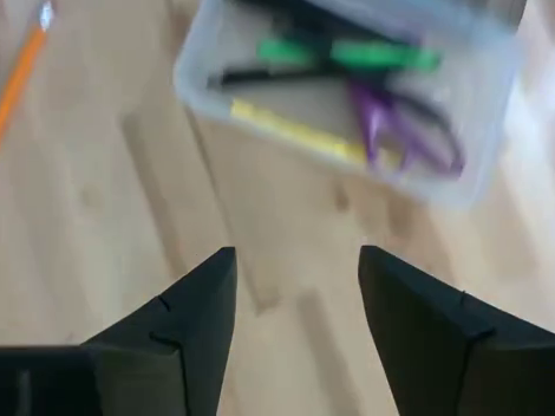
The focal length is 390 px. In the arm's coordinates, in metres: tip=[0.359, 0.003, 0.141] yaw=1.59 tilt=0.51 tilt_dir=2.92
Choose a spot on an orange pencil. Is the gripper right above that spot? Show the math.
Orange pencil: pixel (45, 14)
Where the gripper would land: (257, 262)
Error right in the picture: about -0.144 m
Error up in the picture: about 0.162 m
Picture right, in the arm's axes = (cos(yaw), sin(yaw)) = (cos(1.59), sin(1.59)) = (-0.019, 1.000)
Picture up, in the arm's axes = (-sin(yaw), cos(yaw)) = (-1.000, -0.019)
Move = error right * picture right + error up * picture up = -0.144 * (-0.019, 1.000) + 0.162 * (-1.000, -0.019) = (-0.159, -0.147) m
New position = tip + move = (0.359, 0.003) + (-0.159, -0.147) = (0.200, -0.144) m
Length of the move = sqrt((-0.159)^2 + (-0.147)^2) = 0.217 m
Lined up (within 0.02 m)? 0.217 >= 0.02, so no
